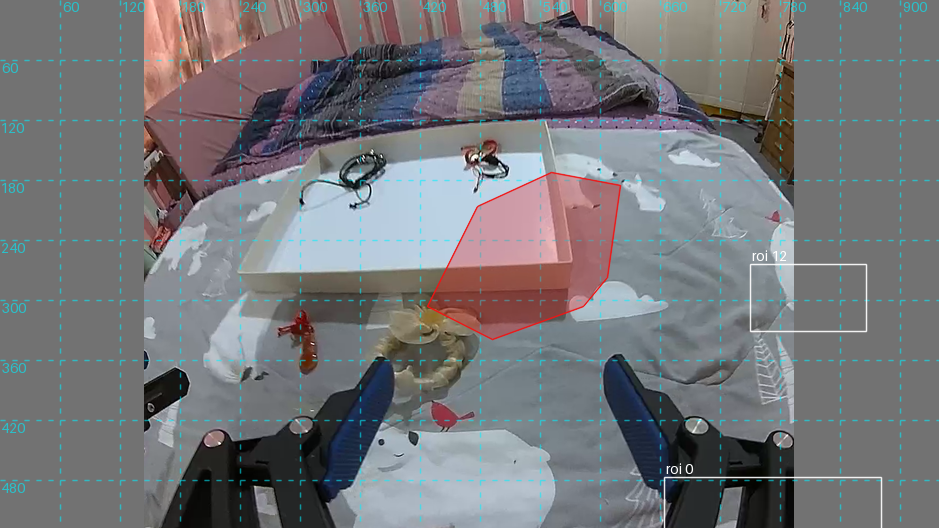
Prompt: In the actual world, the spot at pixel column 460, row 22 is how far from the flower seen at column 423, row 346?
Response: roughly 112.2 in

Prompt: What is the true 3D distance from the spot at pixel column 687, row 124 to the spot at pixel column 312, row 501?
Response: roughly 49.3 in

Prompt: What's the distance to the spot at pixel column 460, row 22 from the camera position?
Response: roughly 87.5 in

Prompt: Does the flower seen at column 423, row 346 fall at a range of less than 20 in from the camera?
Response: yes

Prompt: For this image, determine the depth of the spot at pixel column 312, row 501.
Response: roughly 2.0 in

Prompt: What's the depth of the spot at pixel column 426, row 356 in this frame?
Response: roughly 9.5 in

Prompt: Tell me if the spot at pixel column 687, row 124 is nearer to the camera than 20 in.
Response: no

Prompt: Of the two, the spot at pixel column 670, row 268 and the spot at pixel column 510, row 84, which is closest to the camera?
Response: the spot at pixel column 670, row 268

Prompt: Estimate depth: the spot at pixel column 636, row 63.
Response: roughly 47.8 in

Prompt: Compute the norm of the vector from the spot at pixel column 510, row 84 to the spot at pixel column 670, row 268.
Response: roughly 42.8 in

